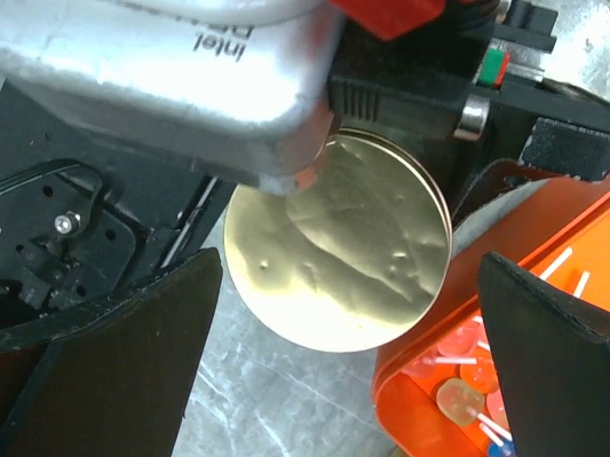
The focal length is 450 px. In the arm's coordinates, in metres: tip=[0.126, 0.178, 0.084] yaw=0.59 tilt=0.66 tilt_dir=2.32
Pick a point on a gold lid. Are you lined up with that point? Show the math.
Gold lid: pixel (338, 262)
Going straight down, the gripper lands at: (351, 250)
Gap right in the image ≈ -0.005 m
Gap up in the image ≈ -0.005 m
Image right, in the arm's axes = (cos(yaw), sin(yaw)) = (cos(0.59), sin(0.59)) = (0.831, 0.556)
Image up, in the arm's axes = (-sin(yaw), cos(yaw)) = (-0.556, 0.831)
Move = gap right · image right + gap up · image up = -0.005 · (0.831, 0.556) + (-0.005) · (-0.556, 0.831) = (-0.001, -0.007) m
Target = tip + move = (0.126, 0.178) + (-0.001, -0.007) = (0.125, 0.171) m
Length of the move = √((-0.001)² + (-0.007)²) = 0.007 m
Lined up (within 0.02 m)? 0.007 < 0.02, so yes
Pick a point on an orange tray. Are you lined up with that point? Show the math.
Orange tray: pixel (567, 207)
Going straight down, the gripper lands at: (351, 250)
Gap right in the image ≈ 0.080 m
Gap up in the image ≈ 0.011 m
Image right, in the arm's axes = (cos(yaw), sin(yaw)) = (cos(0.59), sin(0.59)) = (0.831, 0.556)
Image up, in the arm's axes = (-sin(yaw), cos(yaw)) = (-0.556, 0.831)
Move = gap right · image right + gap up · image up = 0.080 · (0.831, 0.556) + 0.011 · (-0.556, 0.831) = (0.060, 0.054) m
Target = tip + move = (0.126, 0.178) + (0.060, 0.054) = (0.186, 0.232) m
Length of the move = √(0.060² + 0.054²) = 0.081 m
Lined up (within 0.02 m)? 0.081 ≥ 0.02, so no
